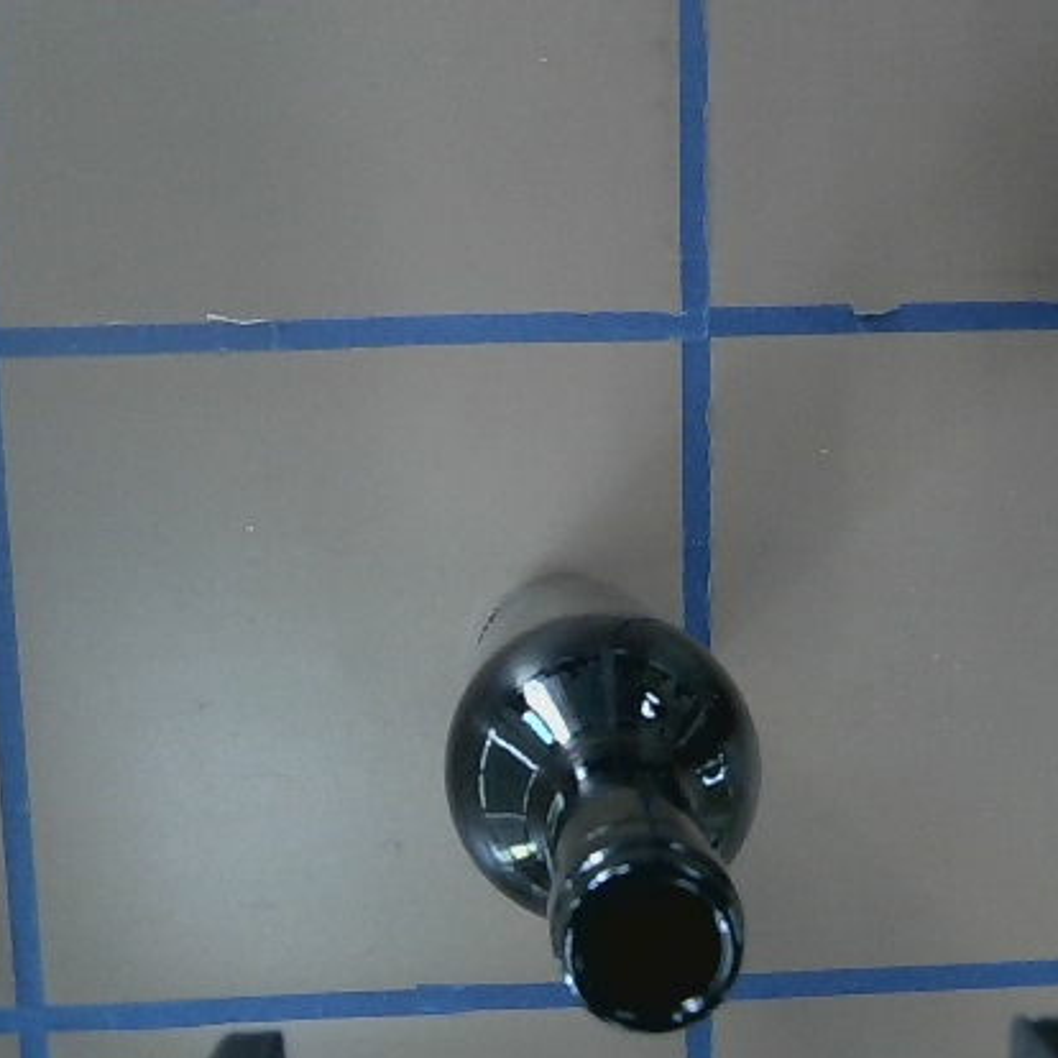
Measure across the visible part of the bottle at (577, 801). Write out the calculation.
Physical span ≈ 6.9 cm
Edges: (448, 789), (749, 817)
Span in pixels = √((749 − 448)² + (817 − 789)²) = 302 px
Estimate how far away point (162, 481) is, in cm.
40.3
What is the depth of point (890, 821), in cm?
42.8
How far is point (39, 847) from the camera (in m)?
0.416
